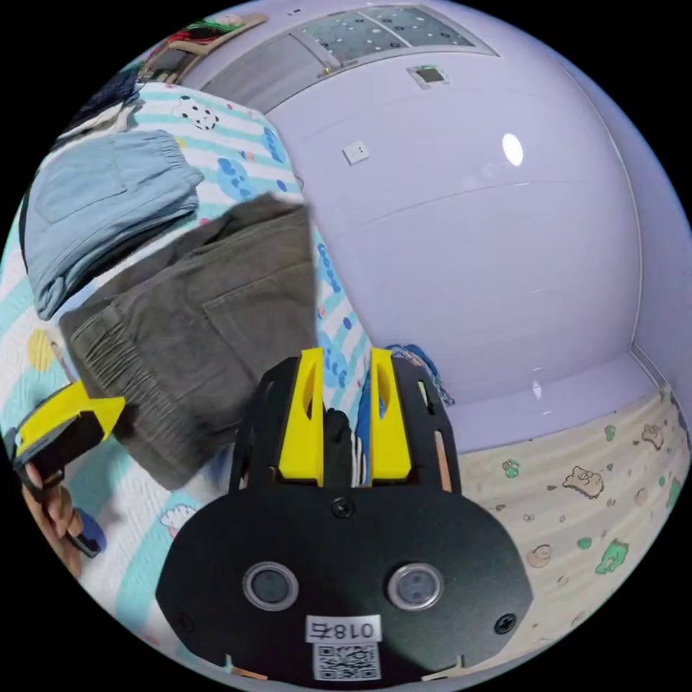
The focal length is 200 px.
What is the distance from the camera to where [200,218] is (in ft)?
0.904
